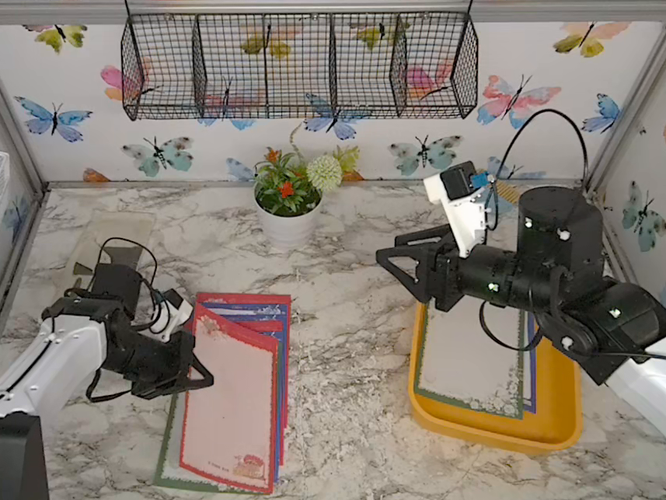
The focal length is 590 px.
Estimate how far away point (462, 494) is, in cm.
84.6
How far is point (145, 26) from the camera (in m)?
0.954
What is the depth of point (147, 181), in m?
1.272
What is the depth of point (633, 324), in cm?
49.8
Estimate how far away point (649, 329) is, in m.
0.500
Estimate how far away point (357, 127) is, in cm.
117.4
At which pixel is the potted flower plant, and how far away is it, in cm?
(289, 189), 101.6 cm
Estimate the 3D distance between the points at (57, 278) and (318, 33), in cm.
64.0
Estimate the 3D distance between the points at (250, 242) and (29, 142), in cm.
49.3
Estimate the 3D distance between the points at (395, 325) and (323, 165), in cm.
30.7
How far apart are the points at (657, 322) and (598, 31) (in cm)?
69.5
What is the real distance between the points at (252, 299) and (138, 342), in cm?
32.9
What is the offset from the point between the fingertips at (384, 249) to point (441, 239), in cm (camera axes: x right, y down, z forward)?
5.0, -1.1, -6.7
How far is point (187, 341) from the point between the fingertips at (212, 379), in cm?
10.1
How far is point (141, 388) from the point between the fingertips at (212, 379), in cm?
10.7
